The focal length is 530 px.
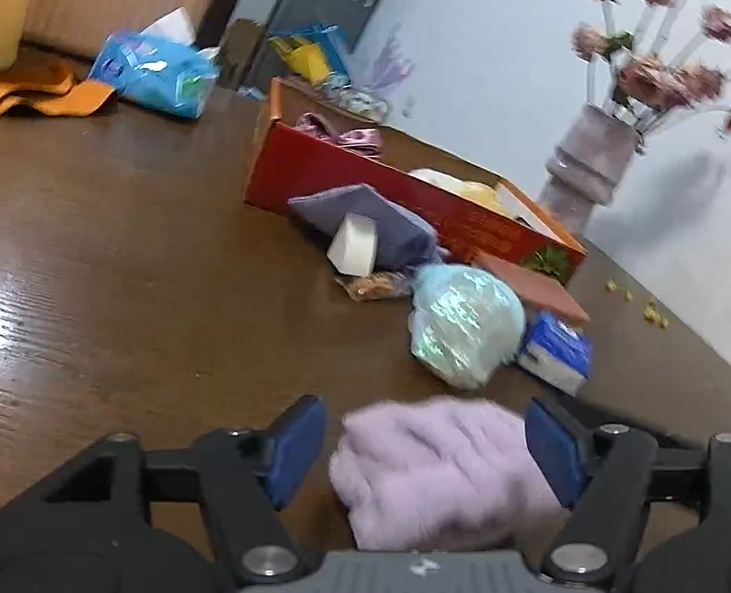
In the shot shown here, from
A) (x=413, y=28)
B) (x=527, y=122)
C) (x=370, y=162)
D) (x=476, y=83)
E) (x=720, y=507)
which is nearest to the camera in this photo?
(x=720, y=507)

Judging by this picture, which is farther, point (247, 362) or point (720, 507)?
point (247, 362)

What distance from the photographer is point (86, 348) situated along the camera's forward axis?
0.206 metres

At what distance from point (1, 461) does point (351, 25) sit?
3.290 metres

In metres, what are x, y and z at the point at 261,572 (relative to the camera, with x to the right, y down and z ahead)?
(-0.014, 0.035, 0.060)

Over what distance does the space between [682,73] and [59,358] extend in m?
0.877

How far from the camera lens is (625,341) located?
55.4 cm

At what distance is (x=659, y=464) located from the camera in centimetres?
8.4

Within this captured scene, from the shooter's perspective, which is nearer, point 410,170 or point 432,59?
point 410,170

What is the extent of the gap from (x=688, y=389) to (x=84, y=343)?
0.571 m

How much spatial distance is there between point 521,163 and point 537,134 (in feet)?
0.311

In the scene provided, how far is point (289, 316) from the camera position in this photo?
11.93 inches

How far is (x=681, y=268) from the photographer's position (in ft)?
2.822

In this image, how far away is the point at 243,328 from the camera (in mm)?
273

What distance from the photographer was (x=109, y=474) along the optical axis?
86 millimetres

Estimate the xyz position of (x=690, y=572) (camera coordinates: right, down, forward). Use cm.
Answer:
(3.8, 3.4, 4.9)

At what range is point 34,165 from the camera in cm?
30.5

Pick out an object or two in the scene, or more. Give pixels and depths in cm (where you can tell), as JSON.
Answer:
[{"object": "lilac fluffy cloth", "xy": [444, 472]}, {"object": "wooden table", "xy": [39, 256], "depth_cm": 23.7}]
